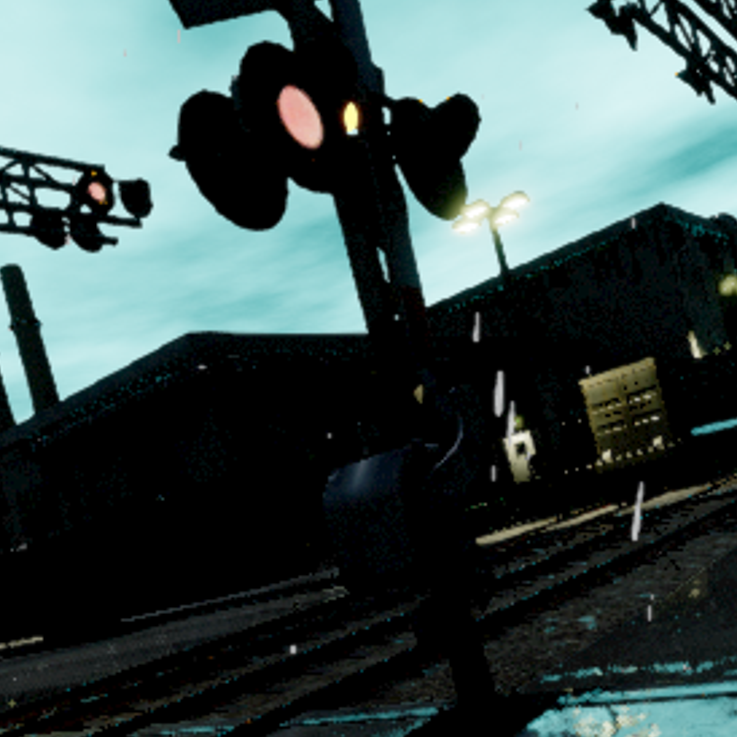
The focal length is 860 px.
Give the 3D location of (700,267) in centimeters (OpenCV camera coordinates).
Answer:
(2272, -629, 6078)

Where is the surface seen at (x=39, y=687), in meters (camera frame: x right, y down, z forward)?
(-7.11, 6.90, 17.74)

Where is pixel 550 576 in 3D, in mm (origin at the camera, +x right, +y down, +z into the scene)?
(2833, 3270, 12913)

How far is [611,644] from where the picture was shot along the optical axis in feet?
24.1

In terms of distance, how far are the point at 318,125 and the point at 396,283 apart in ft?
3.40

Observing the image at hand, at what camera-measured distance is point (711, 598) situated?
8328 mm

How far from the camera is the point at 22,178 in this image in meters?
16.3

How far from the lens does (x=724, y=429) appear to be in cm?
2979

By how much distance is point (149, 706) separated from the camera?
9.85m

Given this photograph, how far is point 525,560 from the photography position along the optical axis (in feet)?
55.5

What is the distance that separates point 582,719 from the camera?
4.38 m

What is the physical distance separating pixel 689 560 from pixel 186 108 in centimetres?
903

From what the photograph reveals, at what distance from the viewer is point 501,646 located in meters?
7.81

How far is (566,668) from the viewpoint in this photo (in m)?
6.85
